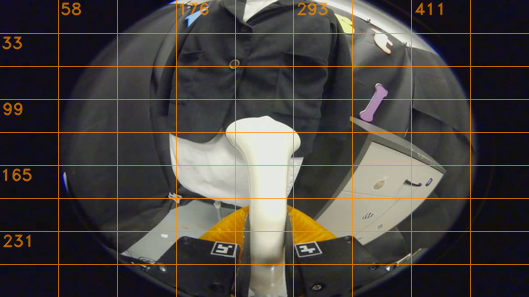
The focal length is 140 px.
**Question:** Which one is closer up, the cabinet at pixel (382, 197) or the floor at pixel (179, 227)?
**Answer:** The cabinet.

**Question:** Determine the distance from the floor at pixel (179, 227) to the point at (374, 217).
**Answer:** Approximately 119.0 centimetres.

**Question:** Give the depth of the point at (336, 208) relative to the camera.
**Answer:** Approximately 30.1 centimetres.

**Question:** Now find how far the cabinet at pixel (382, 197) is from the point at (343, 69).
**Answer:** Approximately 37.6 centimetres.

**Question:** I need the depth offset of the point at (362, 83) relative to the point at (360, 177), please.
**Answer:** Approximately 30.8 centimetres.

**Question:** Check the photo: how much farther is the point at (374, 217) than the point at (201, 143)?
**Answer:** Approximately 4.7 centimetres.

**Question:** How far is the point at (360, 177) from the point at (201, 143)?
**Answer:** Approximately 33.3 centimetres.

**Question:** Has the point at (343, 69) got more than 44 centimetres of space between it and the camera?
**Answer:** No.

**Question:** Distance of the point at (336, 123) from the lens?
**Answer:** Approximately 27.7 centimetres.

